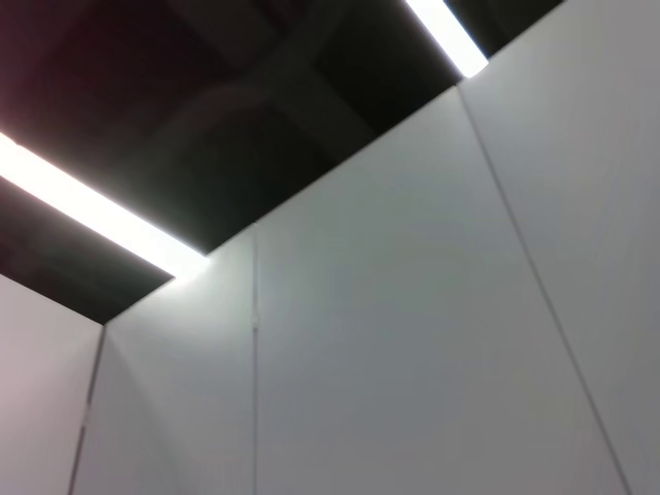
Is pixel (300,178) set back farther from the camera than pixel (543,167)?
yes
Is pixel (147,140) set back farther from the camera than pixel (328,394)?
yes
Is pixel (81,111) set back farther from the camera than pixel (56,261)?
no
How far into the scene is pixel (178,87), counting from the camera? In centimetres, please.
173 centimetres
